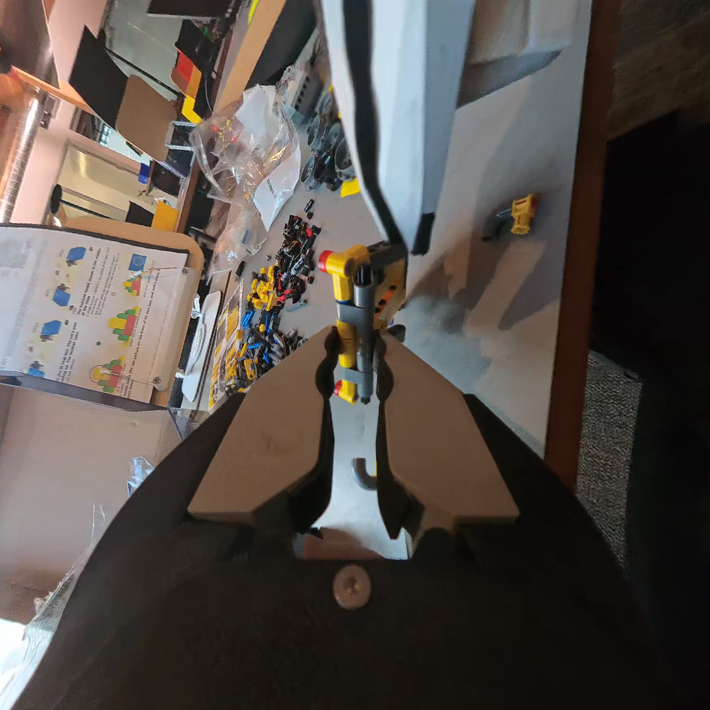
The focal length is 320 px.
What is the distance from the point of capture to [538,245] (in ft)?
0.462

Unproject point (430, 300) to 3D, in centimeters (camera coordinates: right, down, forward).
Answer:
(4.3, -3.1, 18.4)

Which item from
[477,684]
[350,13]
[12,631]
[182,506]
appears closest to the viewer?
[477,684]

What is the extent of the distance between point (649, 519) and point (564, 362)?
0.786ft

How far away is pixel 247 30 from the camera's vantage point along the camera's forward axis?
55.4 cm

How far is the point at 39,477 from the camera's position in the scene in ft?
1.546

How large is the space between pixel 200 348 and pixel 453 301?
1.998 ft

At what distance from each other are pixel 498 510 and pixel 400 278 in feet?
0.372

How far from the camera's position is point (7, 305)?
53.8 centimetres

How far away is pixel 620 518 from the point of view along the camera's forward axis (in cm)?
60.8

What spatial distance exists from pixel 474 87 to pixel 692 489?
28.8cm

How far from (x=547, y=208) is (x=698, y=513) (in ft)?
0.764

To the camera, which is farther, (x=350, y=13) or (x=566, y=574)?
(x=350, y=13)

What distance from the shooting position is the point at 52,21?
449.4 centimetres

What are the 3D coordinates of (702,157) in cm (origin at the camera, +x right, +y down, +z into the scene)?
(19.6, -11.1, 18.4)

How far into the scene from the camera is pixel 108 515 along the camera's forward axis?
30.2 cm

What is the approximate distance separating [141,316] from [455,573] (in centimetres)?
62.9

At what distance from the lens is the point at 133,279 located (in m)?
0.558

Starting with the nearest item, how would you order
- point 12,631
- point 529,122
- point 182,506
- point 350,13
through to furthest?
point 182,506
point 350,13
point 529,122
point 12,631

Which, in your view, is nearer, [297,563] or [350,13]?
[297,563]

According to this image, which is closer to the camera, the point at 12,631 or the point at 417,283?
the point at 417,283

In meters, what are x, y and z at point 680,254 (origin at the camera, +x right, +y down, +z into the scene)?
(0.182, -0.056, 0.181)

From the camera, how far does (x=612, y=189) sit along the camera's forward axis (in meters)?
0.222
